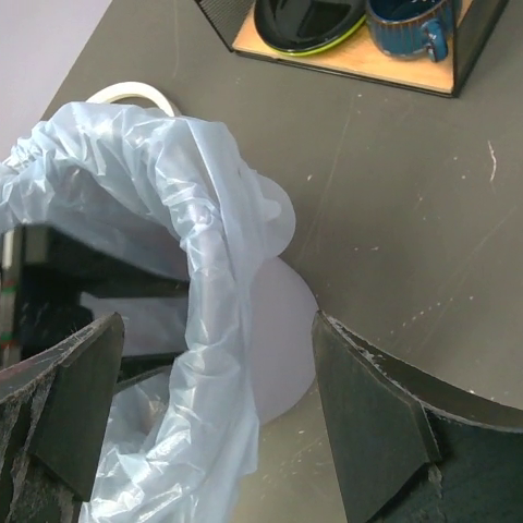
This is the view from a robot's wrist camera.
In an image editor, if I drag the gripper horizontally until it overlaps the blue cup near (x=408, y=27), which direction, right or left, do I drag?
right
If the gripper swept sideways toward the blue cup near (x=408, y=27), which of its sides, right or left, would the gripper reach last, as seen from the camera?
right
